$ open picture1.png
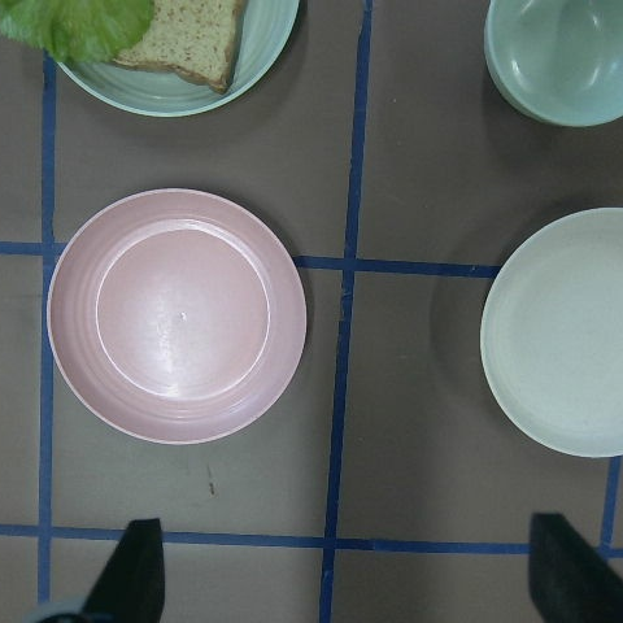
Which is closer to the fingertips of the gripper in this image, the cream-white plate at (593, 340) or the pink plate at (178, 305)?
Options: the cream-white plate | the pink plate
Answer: the pink plate
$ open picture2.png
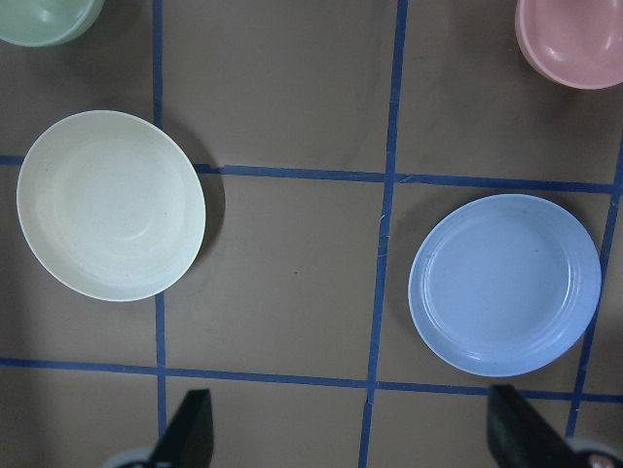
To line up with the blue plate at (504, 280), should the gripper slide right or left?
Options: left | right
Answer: right
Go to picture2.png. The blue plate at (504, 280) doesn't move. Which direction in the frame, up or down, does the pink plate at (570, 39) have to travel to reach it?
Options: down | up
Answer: down
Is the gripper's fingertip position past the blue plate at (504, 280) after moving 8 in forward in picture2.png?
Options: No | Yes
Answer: No
